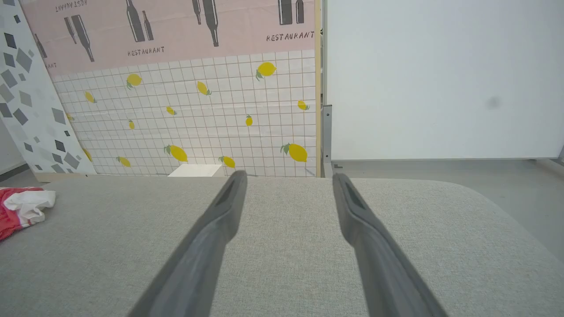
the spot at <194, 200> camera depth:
41.3 cm.
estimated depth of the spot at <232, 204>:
8.9 cm.
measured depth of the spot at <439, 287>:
23.2 cm.
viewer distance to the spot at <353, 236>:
8.1 cm.
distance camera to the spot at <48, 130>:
114.1 cm.
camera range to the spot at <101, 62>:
92.5 cm.
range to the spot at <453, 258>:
26.4 cm.
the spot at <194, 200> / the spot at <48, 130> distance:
135.8 cm.
